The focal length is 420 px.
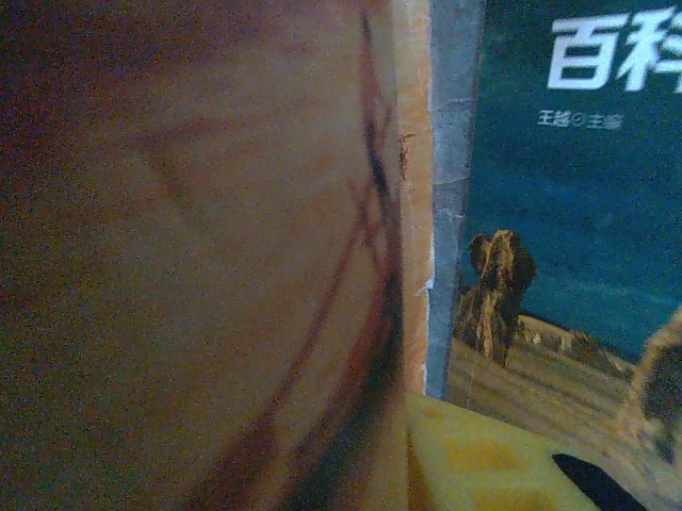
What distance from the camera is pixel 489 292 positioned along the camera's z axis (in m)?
0.103

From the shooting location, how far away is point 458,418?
0.246 ft

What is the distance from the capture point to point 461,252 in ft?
0.349

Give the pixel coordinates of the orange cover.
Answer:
(213, 266)

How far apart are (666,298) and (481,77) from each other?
0.056m

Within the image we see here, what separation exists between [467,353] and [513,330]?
0.017 m

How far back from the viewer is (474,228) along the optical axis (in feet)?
0.332

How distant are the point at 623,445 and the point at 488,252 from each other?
0.049 meters

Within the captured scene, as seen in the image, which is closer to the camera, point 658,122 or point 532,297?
point 658,122

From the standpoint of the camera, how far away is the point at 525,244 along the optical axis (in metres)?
0.092

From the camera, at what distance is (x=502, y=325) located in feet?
0.339

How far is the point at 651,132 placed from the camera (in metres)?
0.070

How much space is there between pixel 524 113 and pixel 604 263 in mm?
34

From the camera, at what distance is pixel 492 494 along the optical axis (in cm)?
5.8

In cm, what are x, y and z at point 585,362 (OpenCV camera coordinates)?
(5.2, 2.4, 9.0)

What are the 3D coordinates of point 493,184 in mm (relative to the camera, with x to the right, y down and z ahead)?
(34, -15, 94)

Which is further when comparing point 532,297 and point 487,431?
point 532,297

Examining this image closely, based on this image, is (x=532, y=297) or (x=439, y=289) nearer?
(x=532, y=297)
